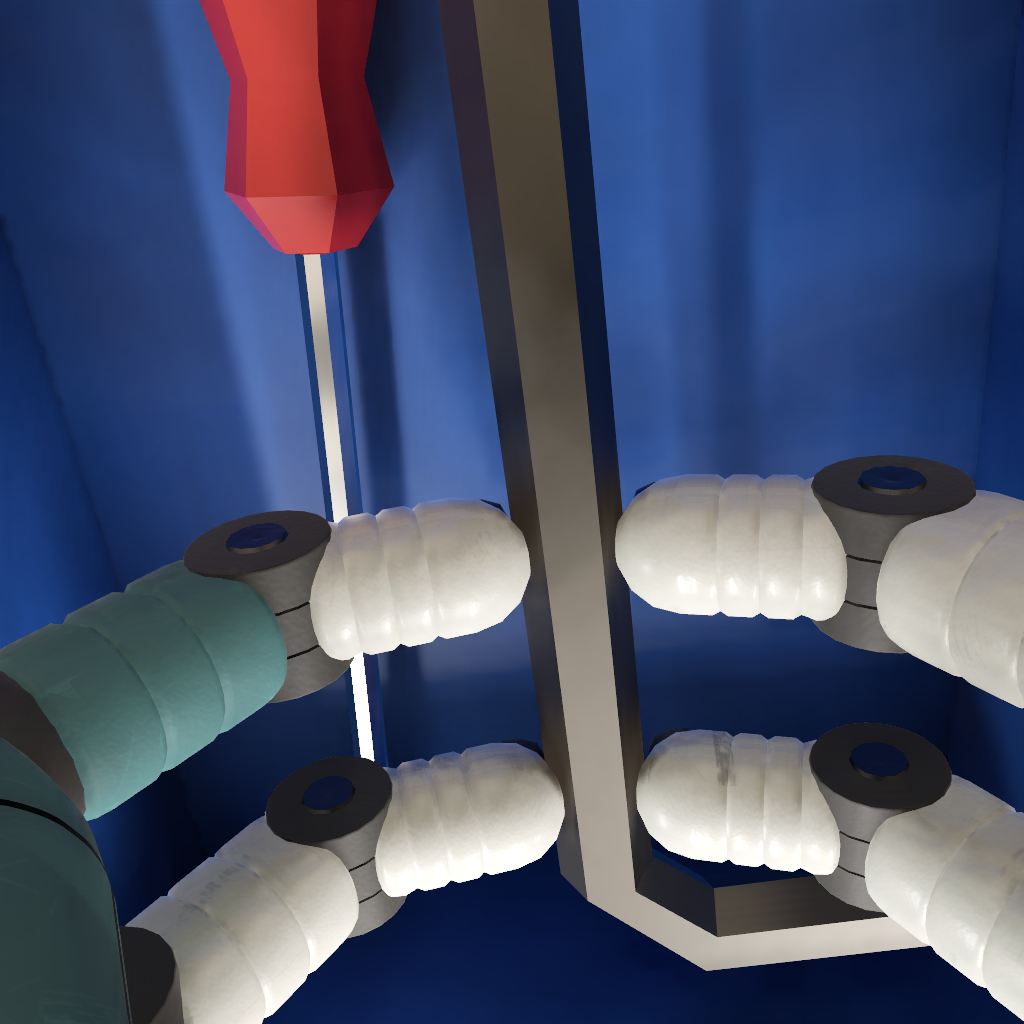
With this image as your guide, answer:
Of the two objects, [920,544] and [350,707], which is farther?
[350,707]

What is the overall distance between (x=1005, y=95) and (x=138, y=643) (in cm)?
13.7

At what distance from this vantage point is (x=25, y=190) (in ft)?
0.476

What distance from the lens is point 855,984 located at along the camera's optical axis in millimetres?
156

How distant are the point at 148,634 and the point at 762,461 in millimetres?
107

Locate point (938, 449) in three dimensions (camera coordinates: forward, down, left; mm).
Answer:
(159, -11, -72)

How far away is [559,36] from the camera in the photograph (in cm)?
8.8

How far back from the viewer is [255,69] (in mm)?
119

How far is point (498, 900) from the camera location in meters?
0.181

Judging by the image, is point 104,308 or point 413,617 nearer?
point 413,617

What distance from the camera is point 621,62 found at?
136mm

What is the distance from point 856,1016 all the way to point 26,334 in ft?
0.563

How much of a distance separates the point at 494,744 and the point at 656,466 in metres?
0.058

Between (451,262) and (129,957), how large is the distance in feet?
0.339

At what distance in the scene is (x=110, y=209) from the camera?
14.6 cm

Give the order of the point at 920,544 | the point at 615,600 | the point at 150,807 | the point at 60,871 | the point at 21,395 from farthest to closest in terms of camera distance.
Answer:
1. the point at 150,807
2. the point at 21,395
3. the point at 615,600
4. the point at 920,544
5. the point at 60,871

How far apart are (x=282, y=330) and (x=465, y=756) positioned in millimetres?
74

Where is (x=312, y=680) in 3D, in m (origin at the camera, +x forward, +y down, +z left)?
(0.104, 0.018, 0.022)

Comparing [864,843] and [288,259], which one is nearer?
[864,843]

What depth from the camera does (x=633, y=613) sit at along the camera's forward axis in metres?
0.173

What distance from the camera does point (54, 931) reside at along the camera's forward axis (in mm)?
58

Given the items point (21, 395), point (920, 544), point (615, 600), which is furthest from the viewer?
point (21, 395)

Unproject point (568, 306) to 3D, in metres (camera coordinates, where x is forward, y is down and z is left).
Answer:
(0.097, -0.021, -0.006)
